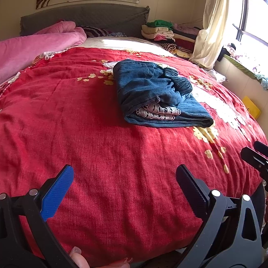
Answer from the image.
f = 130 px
Query: depth from camera for the blue denim pants seen at (155, 93)
Result: about 6.5 inches
Query: What's the spatial distance between the red flowered bedspread seen at (83, 134) and the blue denim pants seen at (155, 93)?
Result: about 4.5 inches
Query: Give the range difference of pixel (47, 87) relative to pixel (185, 138).
Result: about 1.6 inches
Query: How far would I have to move to get from pixel (31, 184) to pixel (37, 174) in a straight line?
Result: about 0.6 inches
